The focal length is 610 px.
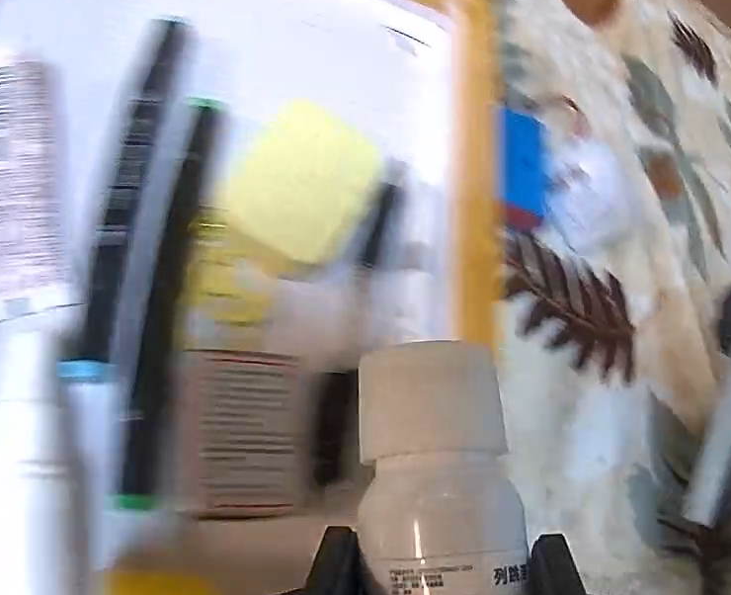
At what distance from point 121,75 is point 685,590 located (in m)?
0.349

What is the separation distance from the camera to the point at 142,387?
17.7 cm

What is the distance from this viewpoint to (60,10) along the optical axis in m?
0.211

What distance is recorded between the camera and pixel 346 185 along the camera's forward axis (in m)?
0.219

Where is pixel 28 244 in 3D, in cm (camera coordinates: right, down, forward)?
(-11.3, -2.1, 18.1)

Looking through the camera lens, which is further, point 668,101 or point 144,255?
point 668,101

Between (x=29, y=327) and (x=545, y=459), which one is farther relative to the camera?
(x=545, y=459)

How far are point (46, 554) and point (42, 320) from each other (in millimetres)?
73

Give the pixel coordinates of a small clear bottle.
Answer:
(443,540)

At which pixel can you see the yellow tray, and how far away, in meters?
[477,115], 0.248 meters

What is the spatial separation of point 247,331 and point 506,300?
0.125m

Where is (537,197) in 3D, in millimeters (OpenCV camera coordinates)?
(79, -48, 273)

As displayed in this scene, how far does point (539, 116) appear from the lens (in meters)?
0.320

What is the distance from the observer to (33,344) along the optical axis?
173mm

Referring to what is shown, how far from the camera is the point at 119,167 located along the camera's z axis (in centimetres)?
19.1

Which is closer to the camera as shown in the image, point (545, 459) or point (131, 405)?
point (131, 405)

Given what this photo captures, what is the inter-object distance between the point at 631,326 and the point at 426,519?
24.4cm

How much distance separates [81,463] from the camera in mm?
170

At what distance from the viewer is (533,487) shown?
24.2cm
